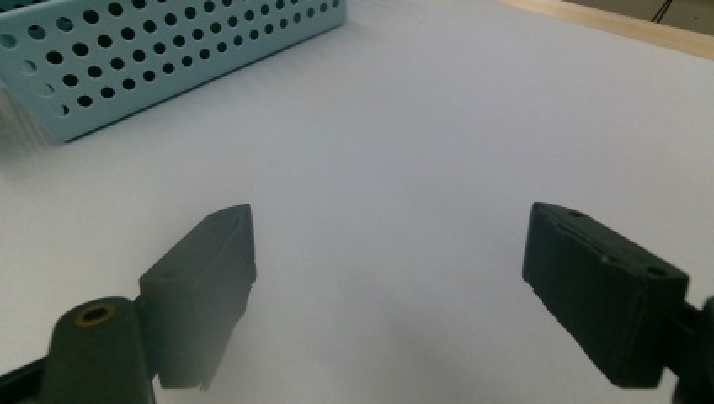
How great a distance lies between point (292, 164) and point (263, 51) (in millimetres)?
145

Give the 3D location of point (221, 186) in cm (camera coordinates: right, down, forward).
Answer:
(-8.1, -0.9, 22.0)

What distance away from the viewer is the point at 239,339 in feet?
0.515

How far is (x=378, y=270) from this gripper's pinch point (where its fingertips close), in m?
0.068

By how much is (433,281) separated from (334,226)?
0.193 ft

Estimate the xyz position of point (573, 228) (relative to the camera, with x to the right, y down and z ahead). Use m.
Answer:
(0.049, 0.006, 0.082)

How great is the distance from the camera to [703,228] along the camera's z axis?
0.180 metres

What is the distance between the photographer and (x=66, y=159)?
9.66 inches

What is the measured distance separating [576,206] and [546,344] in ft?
0.270

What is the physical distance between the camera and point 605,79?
0.886ft

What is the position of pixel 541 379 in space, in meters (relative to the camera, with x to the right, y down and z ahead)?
(0.071, 0.068, 0.139)

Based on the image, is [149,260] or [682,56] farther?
[682,56]

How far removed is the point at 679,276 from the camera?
6.4 cm

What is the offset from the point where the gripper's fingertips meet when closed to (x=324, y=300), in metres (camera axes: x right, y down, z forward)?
(-0.023, 0.038, 0.054)

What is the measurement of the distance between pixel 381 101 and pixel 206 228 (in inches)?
8.10

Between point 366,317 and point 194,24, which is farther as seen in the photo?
point 194,24

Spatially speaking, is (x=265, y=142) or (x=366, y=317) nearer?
(x=366, y=317)

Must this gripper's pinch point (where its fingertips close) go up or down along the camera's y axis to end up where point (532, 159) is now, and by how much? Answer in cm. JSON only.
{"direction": "up", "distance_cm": 3.2}

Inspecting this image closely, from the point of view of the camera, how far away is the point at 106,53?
0.784 ft

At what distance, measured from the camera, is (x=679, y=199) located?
0.192 meters

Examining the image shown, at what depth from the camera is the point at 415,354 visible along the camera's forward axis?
0.149 metres

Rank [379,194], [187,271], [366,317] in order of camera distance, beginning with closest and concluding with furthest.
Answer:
[187,271] < [366,317] < [379,194]

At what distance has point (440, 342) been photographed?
0.151 meters

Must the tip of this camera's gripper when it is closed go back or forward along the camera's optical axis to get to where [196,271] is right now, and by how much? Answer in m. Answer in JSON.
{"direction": "back", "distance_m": 0.045}

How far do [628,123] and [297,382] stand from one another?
0.826 ft

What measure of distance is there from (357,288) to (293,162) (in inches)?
3.82

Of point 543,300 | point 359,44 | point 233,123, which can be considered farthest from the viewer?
point 359,44
